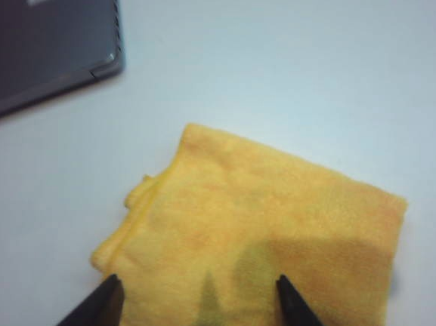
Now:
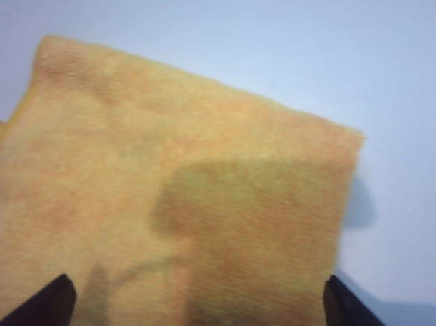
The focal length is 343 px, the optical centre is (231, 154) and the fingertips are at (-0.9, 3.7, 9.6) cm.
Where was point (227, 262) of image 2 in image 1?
[313, 279]
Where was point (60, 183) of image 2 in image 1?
[198, 219]
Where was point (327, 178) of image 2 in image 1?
[382, 229]
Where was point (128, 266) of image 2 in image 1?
[245, 276]
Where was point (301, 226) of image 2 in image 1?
[363, 259]
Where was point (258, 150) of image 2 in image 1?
[332, 206]
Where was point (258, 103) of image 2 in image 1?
[330, 175]
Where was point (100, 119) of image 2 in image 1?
[222, 179]
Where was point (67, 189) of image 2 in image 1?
[203, 223]
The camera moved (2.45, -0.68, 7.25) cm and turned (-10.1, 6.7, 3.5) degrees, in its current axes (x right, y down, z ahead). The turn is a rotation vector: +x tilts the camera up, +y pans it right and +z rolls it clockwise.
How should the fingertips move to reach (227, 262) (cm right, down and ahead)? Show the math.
In image 1: (313, 279)
Lens distortion: small
Corrected for the turn = (313, 279) rotated by (10.1, -6.7, -3.5) degrees = (274, 208)
Disparity in y = 208 − 262 = -54 px
Pixels from centre = 208 − 154 = 54 px
Depth = (focal length × move down − pixels from centre × move ahead) / disparity = (343 × (-0.68) − 54 × 7.25) / (-54) = (-233.24 − 391.5) / (-54) = -624.74 / (-54) = 11.6 cm
Right of the camera = (x − centre x) × depth / focal length = (227 − 231) × 11.6 / 343 = -0.1 cm
Down from the camera = (y − centre y) × depth / focal length = (262 − 154) × 11.6 / 343 = 3.7 cm
From the fingertips = (right, down, depth) − fingertips = (-0.1, 3.7, 11.6) − (-0.9, 3.7, 9.6) = (0.8, 0.0, 2.0) cm
If I closed now, would that point be between the fingertips? no
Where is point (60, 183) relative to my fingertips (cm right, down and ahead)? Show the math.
In image 1: (198, 219)
Lens distortion: small
Corrected for the turn = (198, 219) rotated by (10.1, -6.7, -3.5) degrees = (160, 161)
Disparity in x = 160 − 60 = 100 px
Pixels from centre = 160 − 231 = -71 px
Depth = (focal length × move right − pixels from centre × move ahead) / disparity = (343 × 2.45 − (-71) × 7.25) / 100 = (840.35 − (-514.75)) / 100 = 1355.1 / 100 = 13.6 cm
Right of the camera = (x − centre x) × depth / focal length = (60 − 231) × 13.6 / 343 = -6.8 cm
Down from the camera = (y − centre y) × depth / focal length = (183 − 154) × 13.6 / 343 = 1.1 cm
From the fingertips = (right, down, depth) − fingertips = (-6.8, 1.1, 13.6) − (-0.9, 3.7, 9.6) = (-5.9, -2.6, 4.0) cm
If I closed now, would that point be between the fingertips? no
